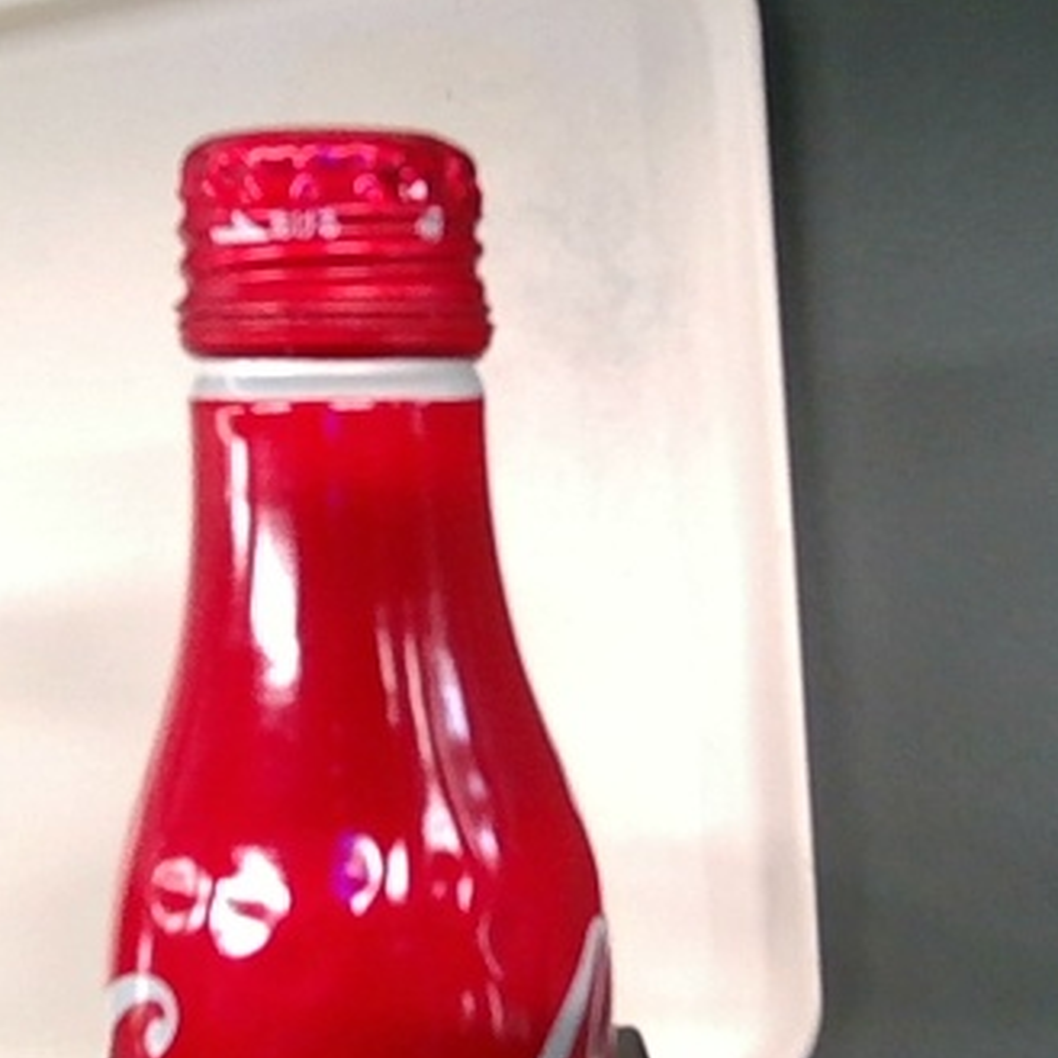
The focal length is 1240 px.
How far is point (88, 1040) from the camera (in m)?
0.331
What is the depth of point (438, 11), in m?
0.265
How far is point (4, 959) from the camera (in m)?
0.331
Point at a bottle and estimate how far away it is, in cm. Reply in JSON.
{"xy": [361, 966], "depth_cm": 10.5}
